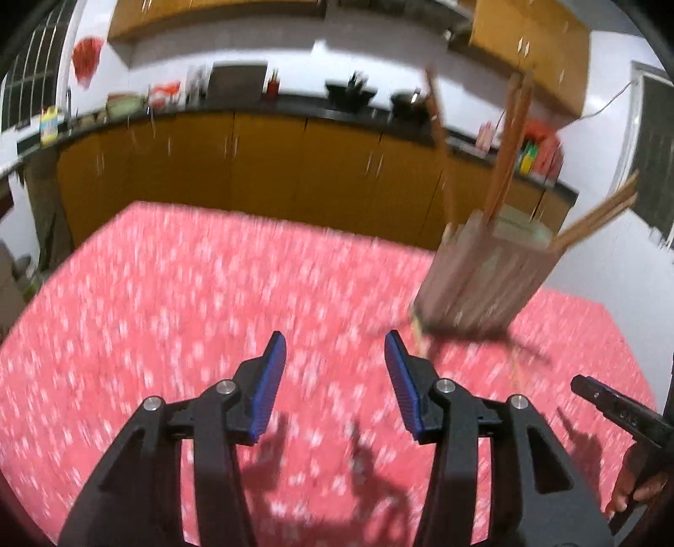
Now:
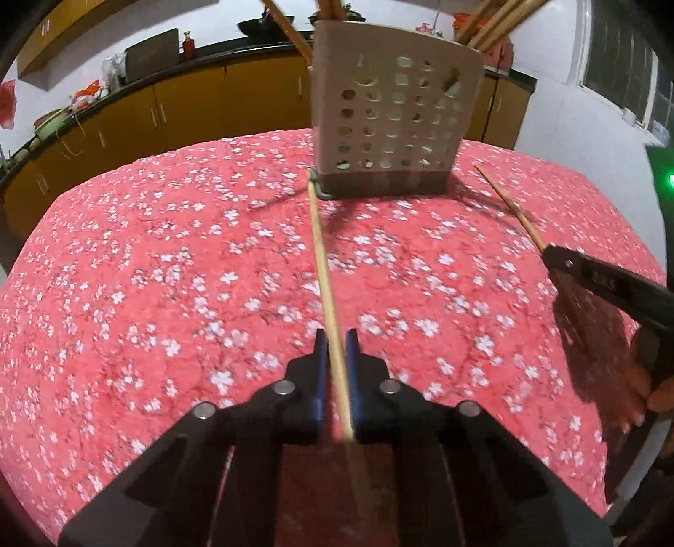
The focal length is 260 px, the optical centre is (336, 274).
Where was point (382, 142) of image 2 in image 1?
[475, 307]
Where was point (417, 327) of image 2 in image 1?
hidden
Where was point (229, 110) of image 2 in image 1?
[298, 167]
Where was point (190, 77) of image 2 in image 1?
[271, 122]
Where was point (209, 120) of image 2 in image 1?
[277, 170]
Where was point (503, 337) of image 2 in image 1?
hidden
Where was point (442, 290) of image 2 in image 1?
hidden
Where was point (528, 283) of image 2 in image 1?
hidden
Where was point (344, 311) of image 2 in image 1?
hidden
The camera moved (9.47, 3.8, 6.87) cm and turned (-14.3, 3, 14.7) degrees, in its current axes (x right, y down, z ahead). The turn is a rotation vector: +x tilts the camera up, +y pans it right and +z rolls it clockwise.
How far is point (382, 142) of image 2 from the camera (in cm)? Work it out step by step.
Same point in image 1: (475, 307)
Lens distortion: too large to triangulate
Estimated depth ≈ 17.8 cm
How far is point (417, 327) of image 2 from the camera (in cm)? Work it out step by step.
Same point in image 1: hidden, so can't triangulate
Estimated depth ≈ 13.6 cm
